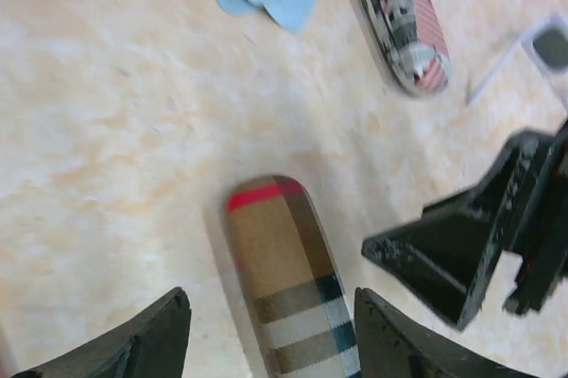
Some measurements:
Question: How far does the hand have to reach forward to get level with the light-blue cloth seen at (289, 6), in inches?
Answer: That'd be 11.6 in.

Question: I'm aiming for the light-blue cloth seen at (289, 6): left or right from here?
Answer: Hmm, right.

